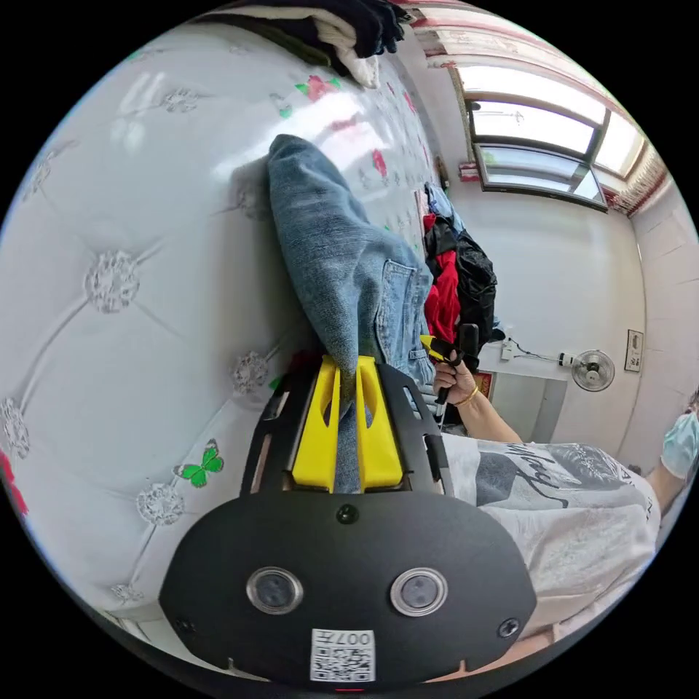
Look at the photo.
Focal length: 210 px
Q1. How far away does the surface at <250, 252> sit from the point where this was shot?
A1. 12.6 centimetres

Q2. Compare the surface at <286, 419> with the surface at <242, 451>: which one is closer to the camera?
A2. the surface at <286, 419>

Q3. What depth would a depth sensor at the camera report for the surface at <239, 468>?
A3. 13.5 centimetres

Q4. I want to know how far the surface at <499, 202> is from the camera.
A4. 157.2 centimetres

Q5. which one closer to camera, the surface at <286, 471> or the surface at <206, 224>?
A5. the surface at <286, 471>

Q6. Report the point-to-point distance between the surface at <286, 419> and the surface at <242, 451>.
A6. 9.6 centimetres

